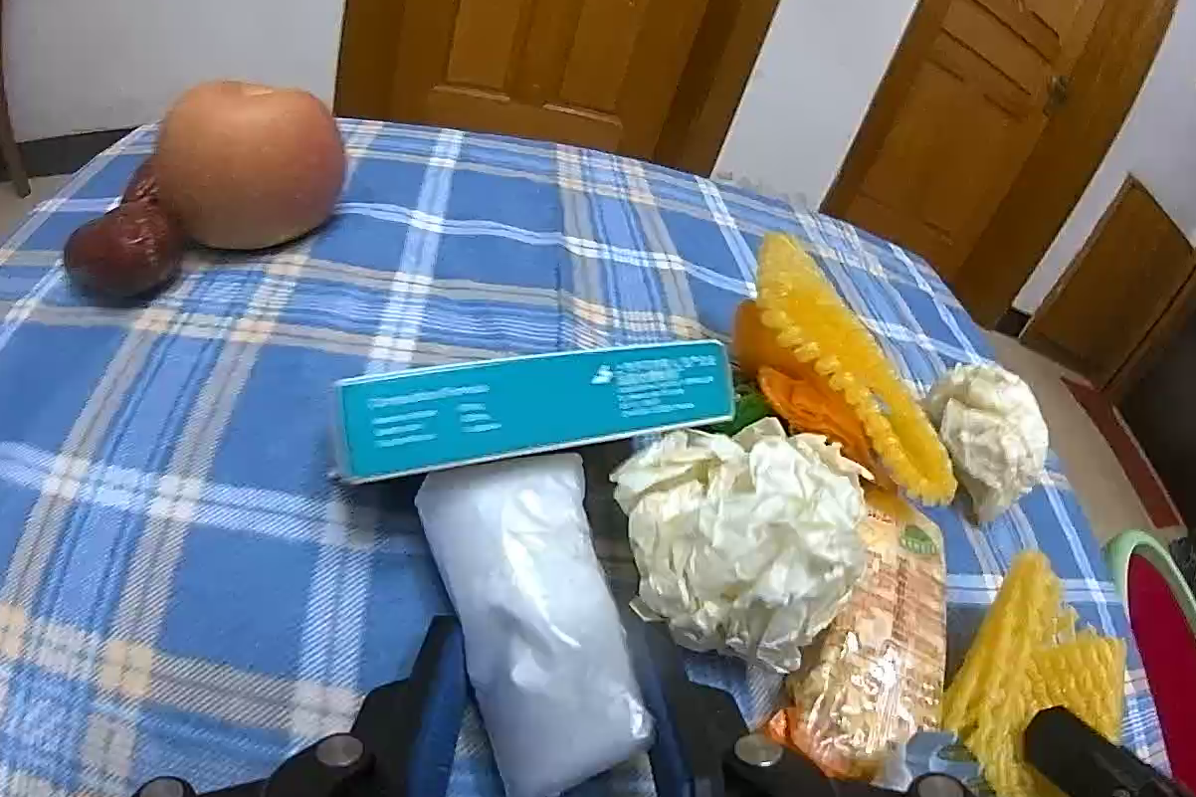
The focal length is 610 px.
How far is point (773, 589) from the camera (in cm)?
10.9
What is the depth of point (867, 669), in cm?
12.7
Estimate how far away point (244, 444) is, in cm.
14.8
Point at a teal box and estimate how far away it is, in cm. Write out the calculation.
Location: (413, 420)
Endpoints: (524, 355), (539, 451)
Size in the image = √((539 - 524)² + (451 - 355)²) = 97 px
Actual size ≈ 1.9 cm
Depth = focal length × actual size / size in the image = 610 × 1.9 / 97 = 11.9 cm
